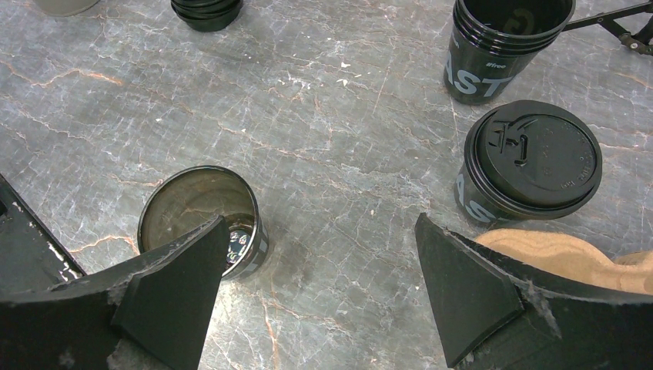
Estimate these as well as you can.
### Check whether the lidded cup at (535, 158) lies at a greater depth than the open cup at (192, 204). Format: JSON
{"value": false}

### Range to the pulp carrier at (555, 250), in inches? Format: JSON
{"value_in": 9.0}

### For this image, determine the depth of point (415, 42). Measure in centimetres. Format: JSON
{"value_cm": 39.9}

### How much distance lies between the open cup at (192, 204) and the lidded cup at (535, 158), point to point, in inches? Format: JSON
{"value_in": 10.1}

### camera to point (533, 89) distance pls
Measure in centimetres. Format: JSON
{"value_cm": 36.3}

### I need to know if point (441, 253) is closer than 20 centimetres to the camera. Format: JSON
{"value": true}

